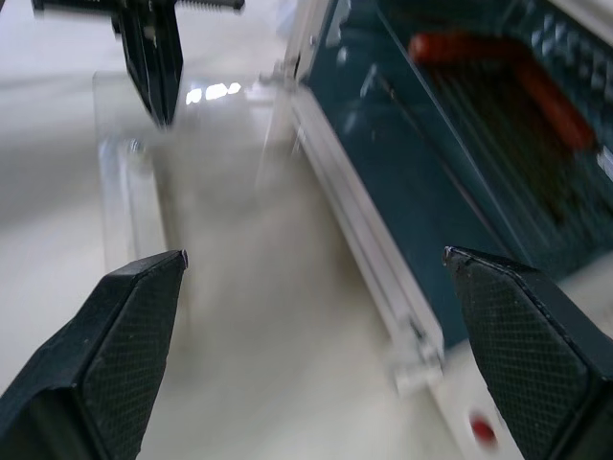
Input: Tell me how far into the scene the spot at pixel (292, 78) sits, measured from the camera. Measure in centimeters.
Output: Approx. 28.1 cm
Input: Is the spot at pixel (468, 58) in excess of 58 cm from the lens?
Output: No
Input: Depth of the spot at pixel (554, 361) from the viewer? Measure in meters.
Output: Approx. 0.061 m
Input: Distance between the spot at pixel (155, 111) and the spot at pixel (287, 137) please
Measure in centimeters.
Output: Approx. 11.7 cm
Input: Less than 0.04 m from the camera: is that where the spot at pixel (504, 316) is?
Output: No
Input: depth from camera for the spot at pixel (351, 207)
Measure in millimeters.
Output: Approx. 233 mm
